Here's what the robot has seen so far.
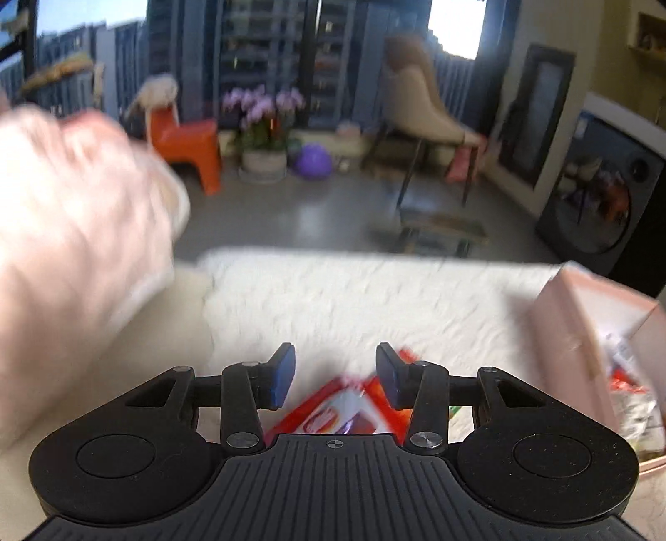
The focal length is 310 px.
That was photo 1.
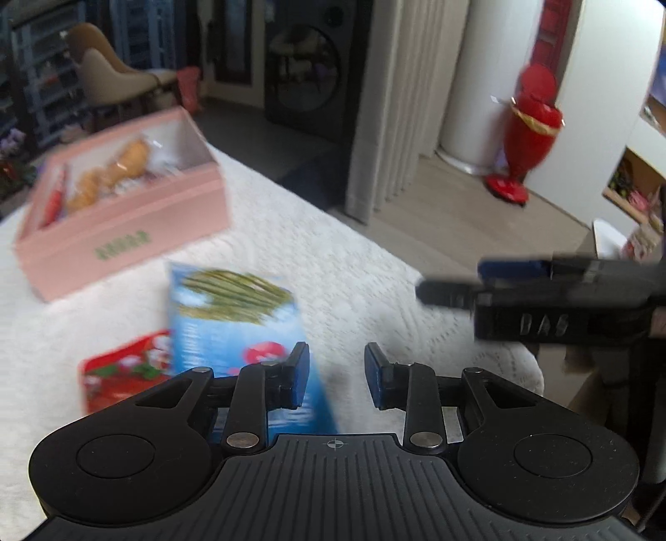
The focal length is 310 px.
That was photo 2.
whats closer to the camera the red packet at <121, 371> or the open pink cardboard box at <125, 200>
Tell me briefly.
The red packet, I think.
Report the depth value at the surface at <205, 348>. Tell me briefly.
16 cm from the camera.
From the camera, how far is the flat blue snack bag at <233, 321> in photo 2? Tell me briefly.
17 cm or so.
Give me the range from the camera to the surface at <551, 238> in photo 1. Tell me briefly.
143 cm or so.
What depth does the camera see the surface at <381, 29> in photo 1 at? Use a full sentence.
The camera is 146 cm from the surface at <381, 29> in photo 1.
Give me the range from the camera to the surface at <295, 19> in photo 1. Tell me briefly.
About 140 cm from the camera.
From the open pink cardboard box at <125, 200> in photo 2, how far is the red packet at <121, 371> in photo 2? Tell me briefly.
It's about 12 cm.
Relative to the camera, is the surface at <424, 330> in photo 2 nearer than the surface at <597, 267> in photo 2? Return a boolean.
False
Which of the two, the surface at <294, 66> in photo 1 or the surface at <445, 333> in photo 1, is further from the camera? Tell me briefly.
The surface at <294, 66> in photo 1 lies farther out.
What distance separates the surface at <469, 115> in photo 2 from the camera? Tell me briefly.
128 cm or so.
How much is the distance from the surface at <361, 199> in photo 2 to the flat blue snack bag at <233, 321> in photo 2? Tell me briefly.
I get 91 cm.
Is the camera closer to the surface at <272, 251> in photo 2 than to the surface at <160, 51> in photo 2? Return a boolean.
True
